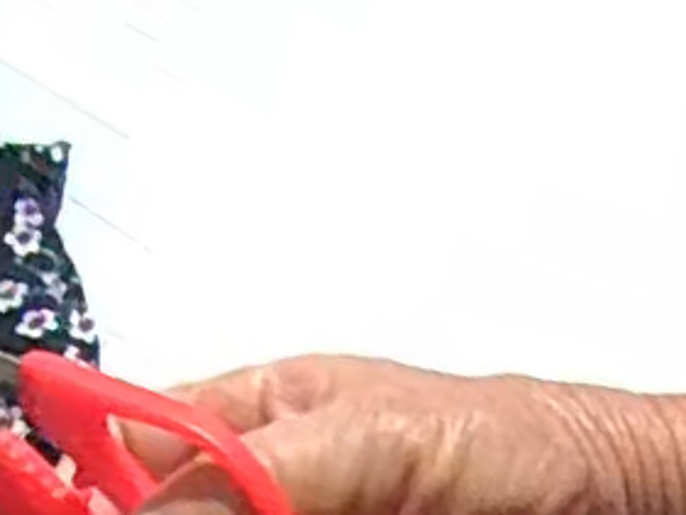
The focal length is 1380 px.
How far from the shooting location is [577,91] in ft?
1.59

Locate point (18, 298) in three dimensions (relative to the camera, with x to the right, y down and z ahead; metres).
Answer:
(-0.087, 0.011, 0.380)

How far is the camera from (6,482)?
0.935 ft

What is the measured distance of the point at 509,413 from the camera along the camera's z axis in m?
0.27

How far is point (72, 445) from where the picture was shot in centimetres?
27.1

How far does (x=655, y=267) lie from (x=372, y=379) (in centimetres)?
25.2

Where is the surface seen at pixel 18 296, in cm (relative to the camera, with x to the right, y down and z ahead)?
(-8.7, 1.1, 38.1)

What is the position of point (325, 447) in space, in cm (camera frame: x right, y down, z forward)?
(-0.3, 3.6, 26.0)

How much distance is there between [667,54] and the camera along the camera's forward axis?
1.509ft

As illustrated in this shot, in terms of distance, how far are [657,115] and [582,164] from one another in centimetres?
3.6

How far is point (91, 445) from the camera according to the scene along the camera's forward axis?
0.27 m

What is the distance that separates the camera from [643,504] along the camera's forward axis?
0.27 m

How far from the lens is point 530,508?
0.27 meters

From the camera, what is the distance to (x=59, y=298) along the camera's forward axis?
388 mm
